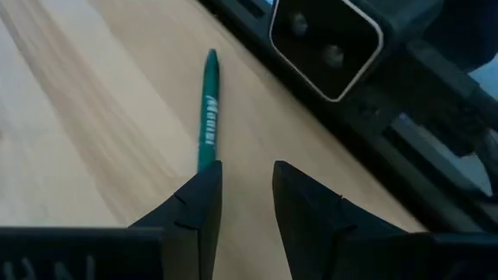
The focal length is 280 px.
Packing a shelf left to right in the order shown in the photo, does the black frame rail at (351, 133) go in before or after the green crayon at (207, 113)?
After.
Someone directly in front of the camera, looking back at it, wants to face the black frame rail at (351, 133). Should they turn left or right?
Left.
